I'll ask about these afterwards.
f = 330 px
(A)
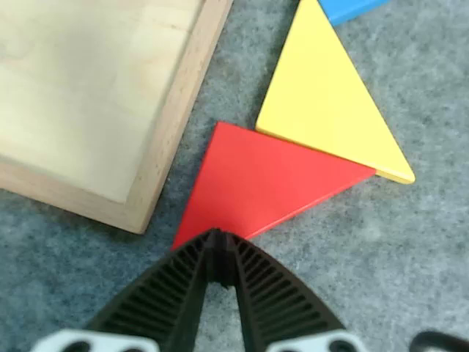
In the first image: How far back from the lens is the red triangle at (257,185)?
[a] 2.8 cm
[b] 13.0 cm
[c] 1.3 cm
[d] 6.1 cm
[b] 13.0 cm
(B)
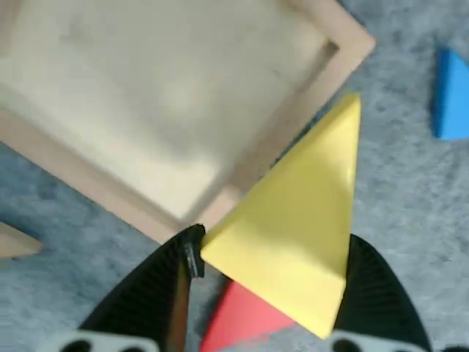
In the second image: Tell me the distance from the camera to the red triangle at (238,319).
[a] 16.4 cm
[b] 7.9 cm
[a] 16.4 cm
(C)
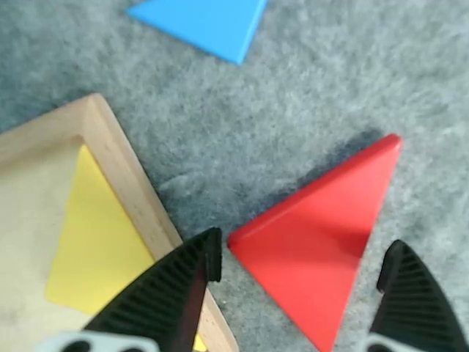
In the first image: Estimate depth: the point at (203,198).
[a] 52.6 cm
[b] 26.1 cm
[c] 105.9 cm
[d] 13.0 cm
[d] 13.0 cm
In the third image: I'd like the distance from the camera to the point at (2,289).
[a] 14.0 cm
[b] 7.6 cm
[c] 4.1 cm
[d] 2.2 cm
[a] 14.0 cm
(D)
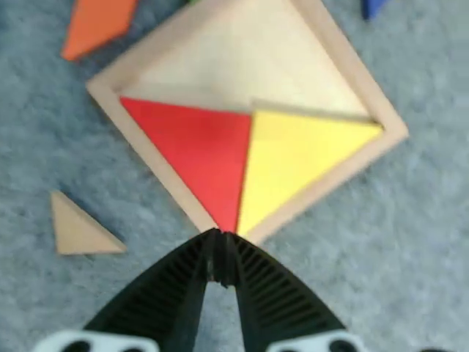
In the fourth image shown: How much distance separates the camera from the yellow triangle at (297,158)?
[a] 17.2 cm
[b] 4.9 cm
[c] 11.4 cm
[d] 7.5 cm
[a] 17.2 cm
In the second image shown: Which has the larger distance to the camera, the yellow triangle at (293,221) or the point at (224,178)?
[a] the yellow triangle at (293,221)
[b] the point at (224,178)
[b] the point at (224,178)
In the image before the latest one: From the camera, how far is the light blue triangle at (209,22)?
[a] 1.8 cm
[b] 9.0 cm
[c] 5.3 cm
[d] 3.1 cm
[b] 9.0 cm
